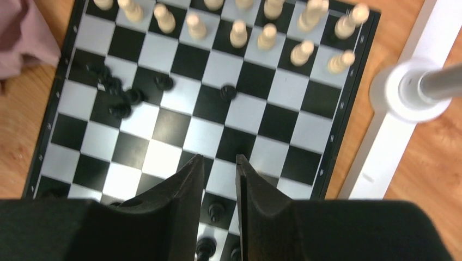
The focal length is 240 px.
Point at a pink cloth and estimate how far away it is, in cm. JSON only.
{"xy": [29, 48], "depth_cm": 19.6}
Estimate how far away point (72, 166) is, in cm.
22.5
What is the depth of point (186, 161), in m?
0.221
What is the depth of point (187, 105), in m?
0.220
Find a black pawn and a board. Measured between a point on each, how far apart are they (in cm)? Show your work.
Black pawn: pixel (217, 207), depth ~ 21.9 cm
Board: pixel (104, 156), depth ~ 22.3 cm
Gap in the image plane ~ 11.8 cm
Depth gap = 22.3 - 21.9 = 0.4 cm
Total distance = sqrt(gap in the image plane**2 + depth gap**2) = sqrt(11.8**2 + 0.4**2) = 11.8 cm
